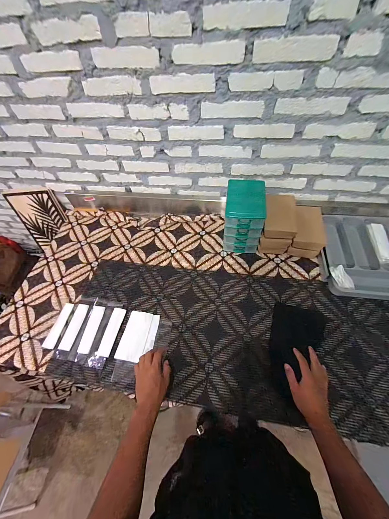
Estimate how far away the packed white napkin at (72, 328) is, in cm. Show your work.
Opposite edges: (84, 304), (59, 357)
Physical size ≈ 20.5 cm
Apparent size = √((84 - 59)² + (357 - 304)²) = 59 px
Focal length ≈ 200 px
Distance from the camera = focal length · physical size / apparent size = 200 · 20.5 / 59 = 69.5 cm
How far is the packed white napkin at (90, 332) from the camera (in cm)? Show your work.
Opposite edges: (96, 305), (77, 360)
Physical size ≈ 20.2 cm
Apparent size = √((96 - 77)² + (360 - 305)²) = 58 px
Distance from the camera = focal length · physical size / apparent size = 200 · 20.2 / 58 = 69.7 cm
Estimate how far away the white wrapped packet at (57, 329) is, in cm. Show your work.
Opposite edges: (71, 303), (46, 349)
Physical size ≈ 18.4 cm
Apparent size = √((71 - 46)² + (349 - 303)²) = 52 px
Distance from the camera = focal length · physical size / apparent size = 200 · 18.4 / 52 = 70.8 cm
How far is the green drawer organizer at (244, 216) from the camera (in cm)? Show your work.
Opposite edges: (247, 179), (243, 253)
Physical size ≈ 28.7 cm
Apparent size = √((247 - 243)² + (253 - 179)²) = 74 px
Distance from the camera = focal length · physical size / apparent size = 200 · 28.7 / 74 = 77.6 cm
